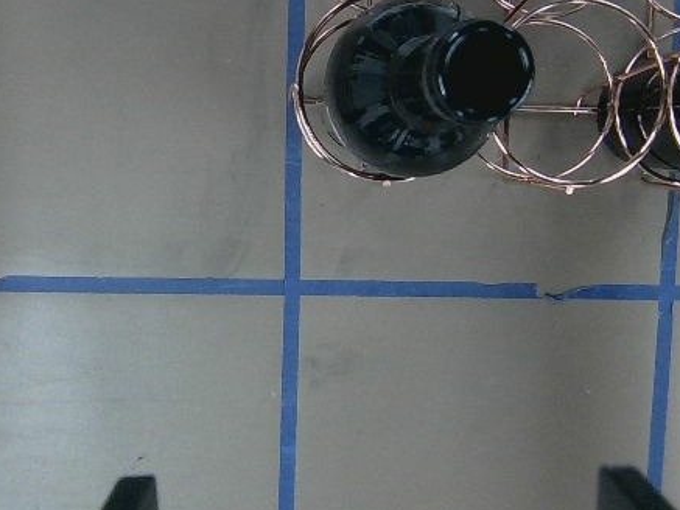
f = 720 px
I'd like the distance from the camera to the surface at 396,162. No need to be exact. It's about 29 centimetres away.
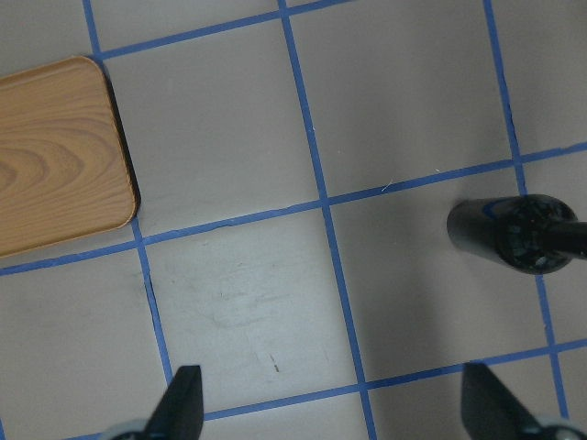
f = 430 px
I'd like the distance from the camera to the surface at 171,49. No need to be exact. It's about 53 centimetres away.
